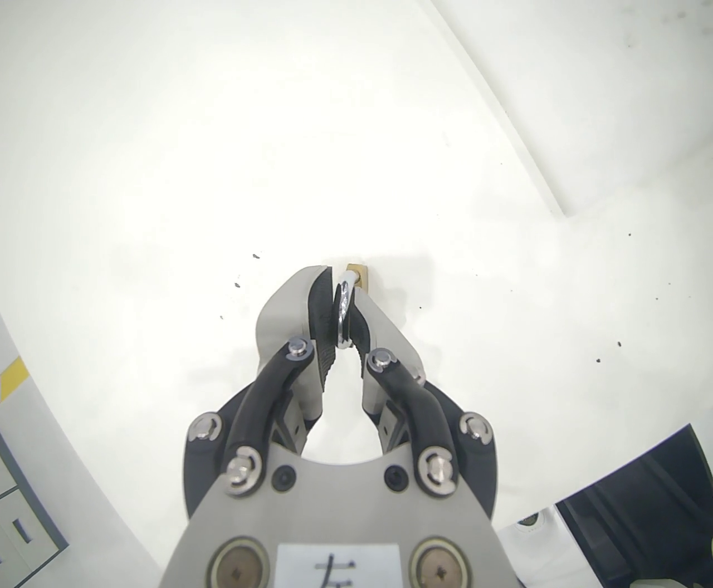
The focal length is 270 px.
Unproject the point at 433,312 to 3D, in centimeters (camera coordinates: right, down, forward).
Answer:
(5.7, 1.2, 17.5)

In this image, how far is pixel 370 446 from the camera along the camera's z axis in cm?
19.1

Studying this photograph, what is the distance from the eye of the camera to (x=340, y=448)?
0.19 m

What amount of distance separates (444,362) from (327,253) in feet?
0.35

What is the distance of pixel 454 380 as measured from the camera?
0.588 ft

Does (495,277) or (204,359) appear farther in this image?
(204,359)

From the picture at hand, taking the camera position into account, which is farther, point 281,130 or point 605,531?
point 605,531

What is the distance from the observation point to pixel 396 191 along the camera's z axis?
16.7 centimetres

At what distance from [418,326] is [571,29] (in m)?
0.21

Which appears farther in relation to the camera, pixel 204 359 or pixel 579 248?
pixel 204 359

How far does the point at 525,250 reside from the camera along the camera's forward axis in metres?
0.17

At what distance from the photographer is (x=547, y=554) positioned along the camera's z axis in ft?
1.65

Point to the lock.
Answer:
[356,276]

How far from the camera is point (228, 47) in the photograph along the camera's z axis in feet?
0.54

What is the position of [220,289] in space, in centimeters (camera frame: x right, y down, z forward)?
(-8.8, -0.3, 18.5)

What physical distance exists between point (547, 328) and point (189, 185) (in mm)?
257

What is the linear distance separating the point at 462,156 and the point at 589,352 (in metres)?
0.15

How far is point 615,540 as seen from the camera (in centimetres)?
53.7
